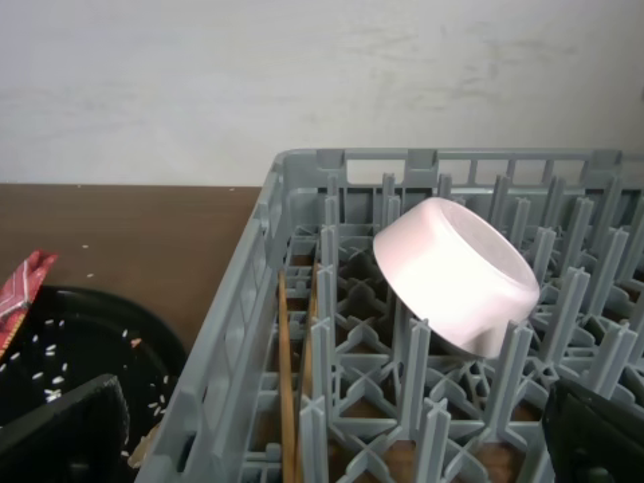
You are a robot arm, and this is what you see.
pixel (389,116)/pixel (399,163) farther from lens	pixel (389,116)
farther from camera (pixel (167,189) vs pixel (356,200))	pixel (167,189)
pixel (39,74) z distance from camera (meters)	0.590
line length pixel (167,189) to pixel (399,163) (meters)	0.350
pixel (171,277) camera range (meters)	0.447
